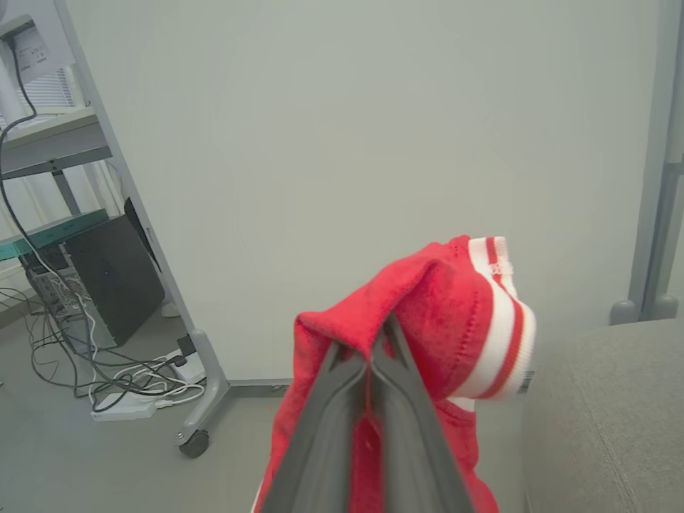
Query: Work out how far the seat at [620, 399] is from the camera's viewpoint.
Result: Somewhere near 12 inches.
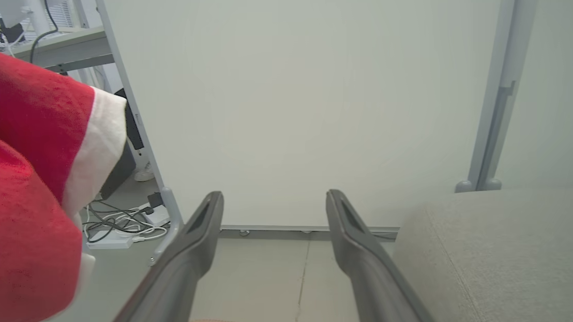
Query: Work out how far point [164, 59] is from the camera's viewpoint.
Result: Somewhere near 28 inches.
